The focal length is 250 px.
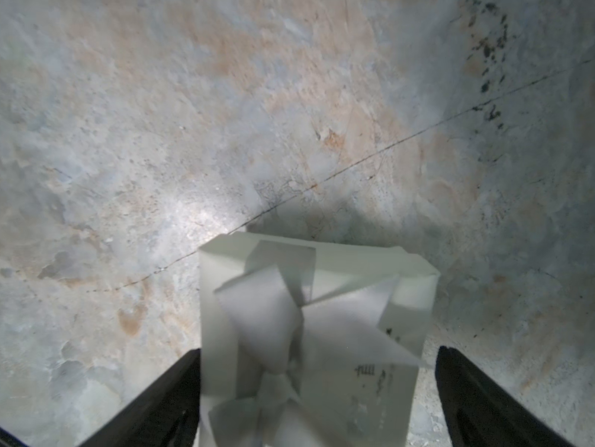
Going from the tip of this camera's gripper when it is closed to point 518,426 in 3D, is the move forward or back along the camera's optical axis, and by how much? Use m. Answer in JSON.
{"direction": "back", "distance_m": 0.037}

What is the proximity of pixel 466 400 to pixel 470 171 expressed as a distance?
7.8cm

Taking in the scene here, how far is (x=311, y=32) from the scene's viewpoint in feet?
0.307

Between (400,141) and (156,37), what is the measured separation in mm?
102

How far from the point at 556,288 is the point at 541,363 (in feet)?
0.119

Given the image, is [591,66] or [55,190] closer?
[591,66]

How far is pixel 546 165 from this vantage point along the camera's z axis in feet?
0.310

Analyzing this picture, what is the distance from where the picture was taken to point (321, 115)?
9.9 centimetres

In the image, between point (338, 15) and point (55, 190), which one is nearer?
point (338, 15)

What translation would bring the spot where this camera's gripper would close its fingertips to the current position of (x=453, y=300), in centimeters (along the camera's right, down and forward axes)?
(6.3, -1.7, 1.4)

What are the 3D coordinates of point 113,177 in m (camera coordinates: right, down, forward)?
(-0.077, -0.018, 0.112)

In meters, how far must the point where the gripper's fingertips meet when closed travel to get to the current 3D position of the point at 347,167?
0.073

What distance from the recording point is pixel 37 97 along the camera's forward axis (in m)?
0.108

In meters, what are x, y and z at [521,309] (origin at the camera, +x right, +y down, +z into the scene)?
(0.103, 0.037, 0.107)

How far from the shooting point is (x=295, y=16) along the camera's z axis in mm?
93

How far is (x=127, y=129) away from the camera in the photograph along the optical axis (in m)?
0.107

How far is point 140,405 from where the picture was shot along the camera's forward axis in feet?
0.242

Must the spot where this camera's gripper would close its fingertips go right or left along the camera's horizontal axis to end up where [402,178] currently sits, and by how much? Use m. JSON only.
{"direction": "right", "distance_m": 0.036}

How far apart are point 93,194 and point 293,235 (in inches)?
3.42

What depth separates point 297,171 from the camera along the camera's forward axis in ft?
0.342

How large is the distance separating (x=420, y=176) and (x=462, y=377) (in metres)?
0.069

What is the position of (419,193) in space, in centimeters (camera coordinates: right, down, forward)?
(5.2, -1.2, 10.2)

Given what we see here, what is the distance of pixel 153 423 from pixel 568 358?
0.569 ft

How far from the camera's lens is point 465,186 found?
9.9 cm

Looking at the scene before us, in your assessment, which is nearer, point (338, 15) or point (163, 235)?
point (338, 15)
